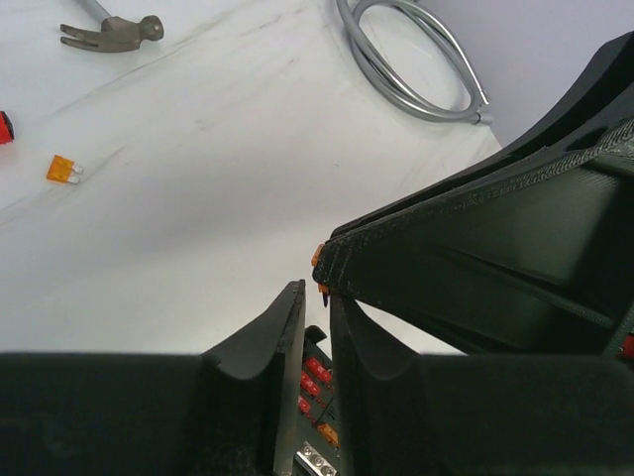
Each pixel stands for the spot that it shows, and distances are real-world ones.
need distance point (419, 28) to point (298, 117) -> 15.3 in
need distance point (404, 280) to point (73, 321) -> 8.4 in
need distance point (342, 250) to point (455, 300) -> 1.4 in
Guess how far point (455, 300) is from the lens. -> 4.4 in
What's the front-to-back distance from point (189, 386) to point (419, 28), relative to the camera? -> 24.4 in
